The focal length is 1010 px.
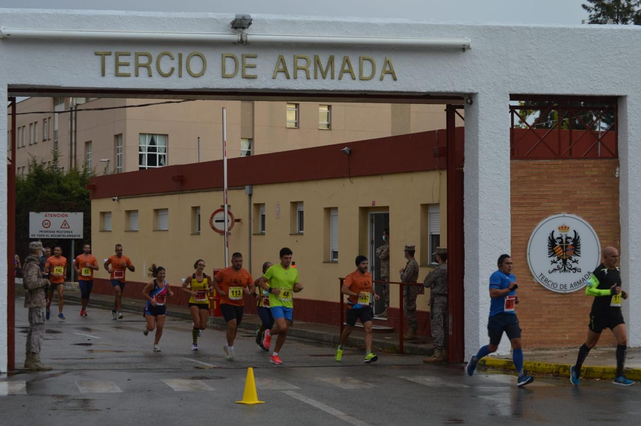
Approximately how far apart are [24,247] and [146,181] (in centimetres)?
1933

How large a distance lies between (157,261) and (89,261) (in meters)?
7.19

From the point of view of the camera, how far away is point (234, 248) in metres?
28.2

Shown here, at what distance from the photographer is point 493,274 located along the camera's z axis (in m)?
13.1

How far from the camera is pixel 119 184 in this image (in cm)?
3638

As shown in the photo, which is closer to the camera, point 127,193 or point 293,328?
point 293,328

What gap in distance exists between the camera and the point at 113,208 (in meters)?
37.2

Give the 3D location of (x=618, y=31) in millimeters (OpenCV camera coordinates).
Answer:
(4675, -2844, 15891)

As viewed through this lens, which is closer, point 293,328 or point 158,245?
point 293,328

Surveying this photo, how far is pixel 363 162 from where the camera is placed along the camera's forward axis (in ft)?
72.0

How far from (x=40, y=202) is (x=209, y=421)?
40.7m

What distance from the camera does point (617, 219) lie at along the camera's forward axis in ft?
52.8

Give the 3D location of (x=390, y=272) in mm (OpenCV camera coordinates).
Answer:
(1478, 1259, 21328)

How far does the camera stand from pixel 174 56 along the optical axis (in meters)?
14.8

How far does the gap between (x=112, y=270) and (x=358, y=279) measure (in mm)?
11183

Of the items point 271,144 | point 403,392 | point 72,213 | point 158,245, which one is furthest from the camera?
point 271,144

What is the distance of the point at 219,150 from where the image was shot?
56.2 meters

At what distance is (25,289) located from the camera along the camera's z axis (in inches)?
573

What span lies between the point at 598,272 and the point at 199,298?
8222 millimetres

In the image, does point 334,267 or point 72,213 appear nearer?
point 334,267

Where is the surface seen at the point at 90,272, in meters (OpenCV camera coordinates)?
(-5.91, 1.54, 26.09)

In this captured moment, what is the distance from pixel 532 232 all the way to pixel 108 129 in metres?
43.9

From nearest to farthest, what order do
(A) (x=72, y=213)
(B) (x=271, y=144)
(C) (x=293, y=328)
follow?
(C) (x=293, y=328) < (A) (x=72, y=213) < (B) (x=271, y=144)
